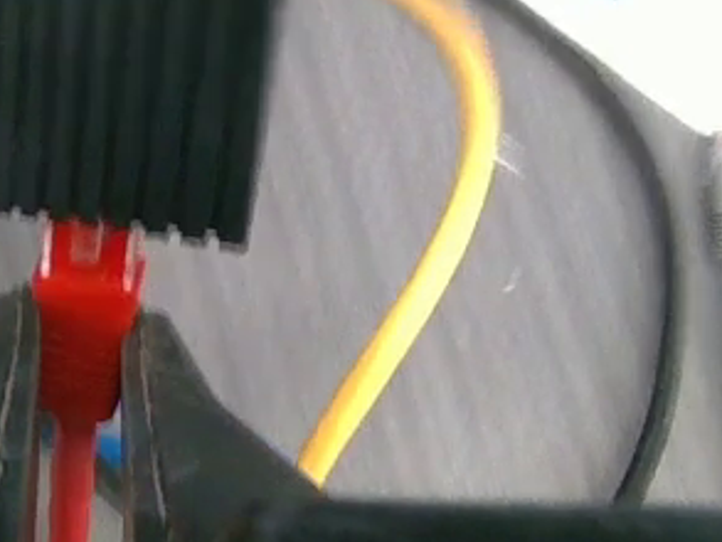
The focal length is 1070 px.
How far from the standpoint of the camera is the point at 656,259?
1.163ft

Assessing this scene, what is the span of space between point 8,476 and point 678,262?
29.4cm

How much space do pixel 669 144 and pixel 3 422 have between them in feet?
1.012

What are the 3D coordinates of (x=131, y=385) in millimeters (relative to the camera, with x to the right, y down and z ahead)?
(-26, 13, 119)

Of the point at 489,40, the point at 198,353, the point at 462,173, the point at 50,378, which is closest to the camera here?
the point at 50,378

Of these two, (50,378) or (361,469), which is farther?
(361,469)

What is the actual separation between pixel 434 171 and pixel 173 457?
9.30 inches

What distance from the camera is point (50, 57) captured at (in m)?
0.103

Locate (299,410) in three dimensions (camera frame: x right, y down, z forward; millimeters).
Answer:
(-17, 35, 278)

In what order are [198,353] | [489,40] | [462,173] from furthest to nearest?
[489,40] > [462,173] > [198,353]

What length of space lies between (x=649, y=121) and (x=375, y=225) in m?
0.113

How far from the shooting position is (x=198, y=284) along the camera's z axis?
271 mm

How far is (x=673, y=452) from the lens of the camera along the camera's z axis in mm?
338

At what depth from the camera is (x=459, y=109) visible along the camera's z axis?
330mm

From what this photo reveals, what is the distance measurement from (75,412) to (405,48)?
218mm

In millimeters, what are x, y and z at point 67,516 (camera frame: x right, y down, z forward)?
(-37, 31, 133)

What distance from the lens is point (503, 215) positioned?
32.8 centimetres

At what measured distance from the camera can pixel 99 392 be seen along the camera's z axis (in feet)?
0.426

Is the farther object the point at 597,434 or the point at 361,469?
the point at 597,434

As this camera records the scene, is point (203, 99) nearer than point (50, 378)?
Yes

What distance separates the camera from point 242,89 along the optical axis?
0.352 feet

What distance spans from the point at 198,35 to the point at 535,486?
0.230 m

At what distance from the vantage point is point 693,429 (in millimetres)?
345
